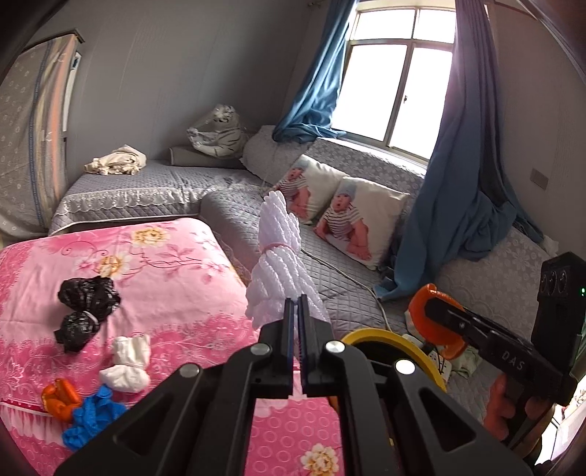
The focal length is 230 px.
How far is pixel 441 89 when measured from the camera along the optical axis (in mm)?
1058

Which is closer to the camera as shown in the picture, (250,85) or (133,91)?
(133,91)

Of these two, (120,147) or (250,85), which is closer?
(120,147)

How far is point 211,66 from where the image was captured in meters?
1.514

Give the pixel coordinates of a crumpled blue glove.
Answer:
(92, 417)

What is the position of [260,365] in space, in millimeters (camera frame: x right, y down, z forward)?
(-12, 41, 72)

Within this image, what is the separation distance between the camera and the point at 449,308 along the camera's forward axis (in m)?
0.147

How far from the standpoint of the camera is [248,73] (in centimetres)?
175.3

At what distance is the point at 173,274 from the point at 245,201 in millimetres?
889

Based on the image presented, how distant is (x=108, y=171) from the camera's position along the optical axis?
1.153m

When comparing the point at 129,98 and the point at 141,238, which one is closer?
the point at 141,238

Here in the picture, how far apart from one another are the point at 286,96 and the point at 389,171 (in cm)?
177.5

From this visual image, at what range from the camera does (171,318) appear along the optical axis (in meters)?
0.305

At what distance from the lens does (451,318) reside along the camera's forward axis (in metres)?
0.141

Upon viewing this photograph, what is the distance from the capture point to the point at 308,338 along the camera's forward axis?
8.6 centimetres

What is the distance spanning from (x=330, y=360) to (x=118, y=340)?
29.2cm

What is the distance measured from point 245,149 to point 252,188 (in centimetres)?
77.4

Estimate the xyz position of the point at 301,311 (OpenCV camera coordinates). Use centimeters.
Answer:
(0.4, 3.0, 10.7)

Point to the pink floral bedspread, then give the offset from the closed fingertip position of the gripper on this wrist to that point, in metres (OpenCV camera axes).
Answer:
(176, 264), offset (-0.239, -0.004, 0.285)

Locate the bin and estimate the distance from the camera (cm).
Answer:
[381,335], 42.6 cm
